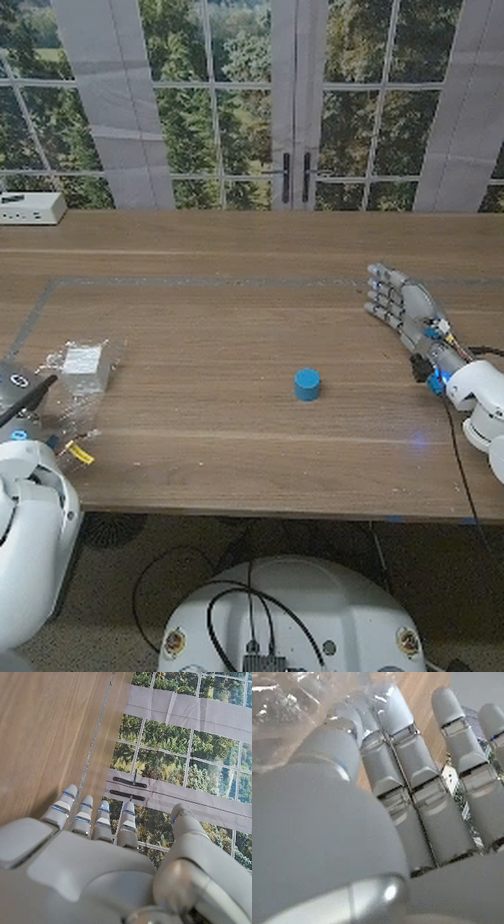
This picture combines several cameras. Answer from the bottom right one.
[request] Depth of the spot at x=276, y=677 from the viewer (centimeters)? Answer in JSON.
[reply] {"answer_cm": 16.0}
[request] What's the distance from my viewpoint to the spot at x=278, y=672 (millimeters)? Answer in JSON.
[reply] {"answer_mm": 161}
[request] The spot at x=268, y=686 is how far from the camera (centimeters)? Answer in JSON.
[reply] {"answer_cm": 15.9}
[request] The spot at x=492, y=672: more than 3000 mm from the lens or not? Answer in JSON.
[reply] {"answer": false}
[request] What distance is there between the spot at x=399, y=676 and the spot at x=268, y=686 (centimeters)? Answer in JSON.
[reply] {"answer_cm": 19.1}
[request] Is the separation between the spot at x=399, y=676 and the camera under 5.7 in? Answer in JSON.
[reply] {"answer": false}
